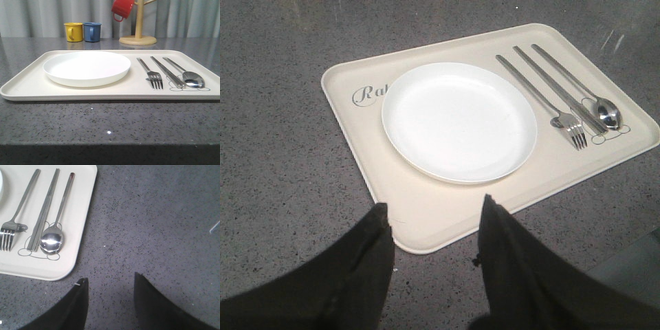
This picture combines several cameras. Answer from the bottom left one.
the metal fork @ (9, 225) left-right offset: Left: 0.174 metres.
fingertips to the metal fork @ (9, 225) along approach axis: 0.185 metres.
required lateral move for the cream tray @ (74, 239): Left.
